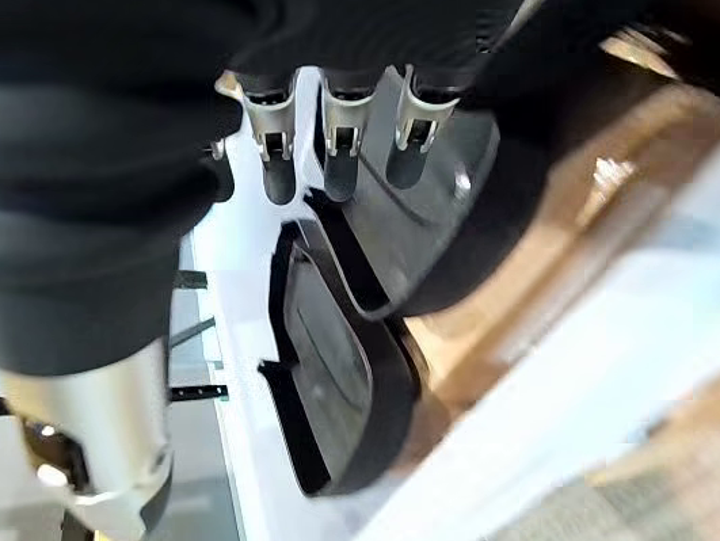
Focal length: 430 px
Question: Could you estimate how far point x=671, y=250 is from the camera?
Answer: 112 millimetres

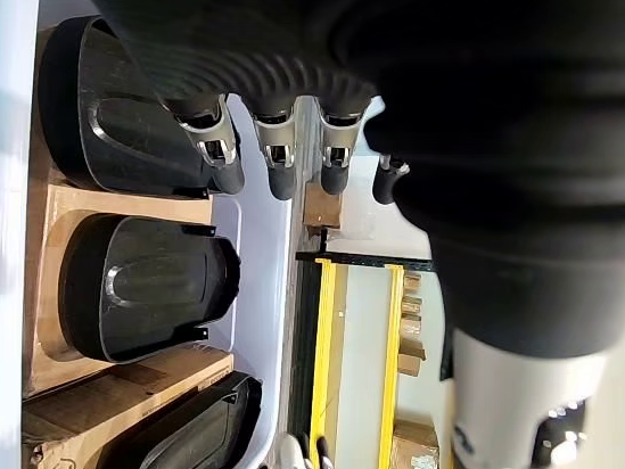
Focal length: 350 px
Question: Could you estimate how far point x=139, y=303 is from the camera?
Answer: 357 millimetres

